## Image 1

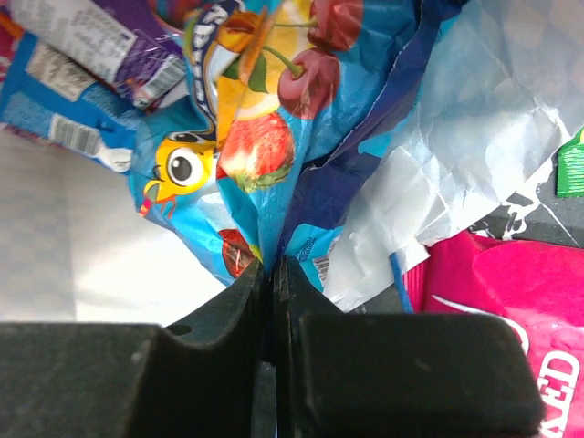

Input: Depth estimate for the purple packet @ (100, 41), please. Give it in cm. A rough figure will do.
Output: Roughly 21 cm
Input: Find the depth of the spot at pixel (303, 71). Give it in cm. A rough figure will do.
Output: Roughly 13 cm
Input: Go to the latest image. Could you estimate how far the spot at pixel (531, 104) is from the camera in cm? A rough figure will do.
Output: Roughly 16 cm
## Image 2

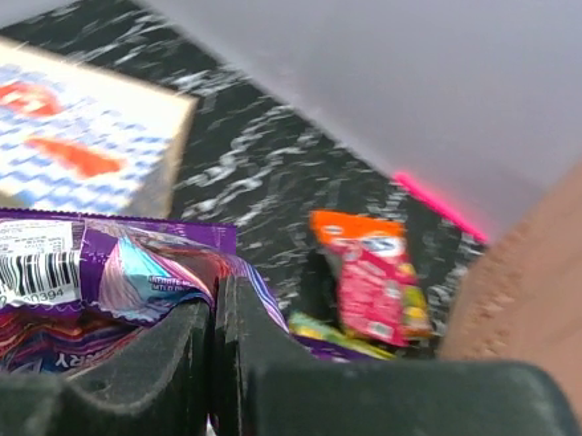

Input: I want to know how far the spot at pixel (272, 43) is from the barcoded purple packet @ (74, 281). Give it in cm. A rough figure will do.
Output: Roughly 74 cm
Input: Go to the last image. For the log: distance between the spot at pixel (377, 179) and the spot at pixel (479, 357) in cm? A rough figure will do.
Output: Roughly 34 cm
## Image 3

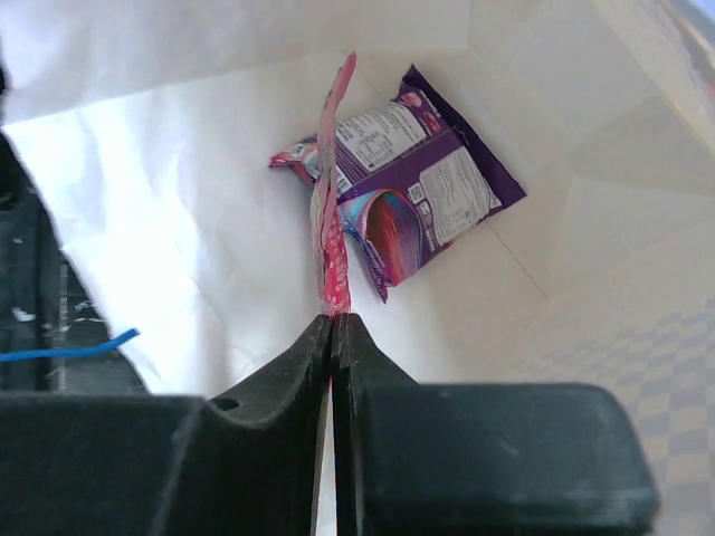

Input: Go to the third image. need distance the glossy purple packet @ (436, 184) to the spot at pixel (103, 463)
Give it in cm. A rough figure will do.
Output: Roughly 31 cm
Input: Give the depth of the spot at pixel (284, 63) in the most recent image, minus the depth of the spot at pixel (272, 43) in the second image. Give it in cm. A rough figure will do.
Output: -47 cm
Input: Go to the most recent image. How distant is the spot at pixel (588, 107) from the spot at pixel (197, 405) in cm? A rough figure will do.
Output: Roughly 34 cm
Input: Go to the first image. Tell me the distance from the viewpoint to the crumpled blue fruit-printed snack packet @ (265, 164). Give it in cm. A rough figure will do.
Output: Roughly 13 cm
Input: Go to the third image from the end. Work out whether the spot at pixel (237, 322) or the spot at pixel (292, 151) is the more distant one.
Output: The spot at pixel (292, 151)
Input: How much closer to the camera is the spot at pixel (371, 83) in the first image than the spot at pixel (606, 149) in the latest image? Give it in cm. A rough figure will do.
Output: 18 cm
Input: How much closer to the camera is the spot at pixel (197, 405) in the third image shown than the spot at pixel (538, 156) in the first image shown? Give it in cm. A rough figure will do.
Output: 12 cm
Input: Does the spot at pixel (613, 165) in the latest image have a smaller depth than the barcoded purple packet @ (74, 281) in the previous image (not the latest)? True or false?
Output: False
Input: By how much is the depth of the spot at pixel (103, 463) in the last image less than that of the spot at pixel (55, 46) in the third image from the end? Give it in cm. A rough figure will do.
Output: 19 cm
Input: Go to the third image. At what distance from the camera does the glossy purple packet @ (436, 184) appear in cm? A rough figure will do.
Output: Roughly 32 cm
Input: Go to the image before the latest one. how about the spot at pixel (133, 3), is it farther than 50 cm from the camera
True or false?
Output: True
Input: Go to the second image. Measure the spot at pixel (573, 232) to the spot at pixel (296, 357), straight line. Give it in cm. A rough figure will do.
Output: Roughly 46 cm
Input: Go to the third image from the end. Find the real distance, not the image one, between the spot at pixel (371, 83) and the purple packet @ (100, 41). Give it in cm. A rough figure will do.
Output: Roughly 17 cm
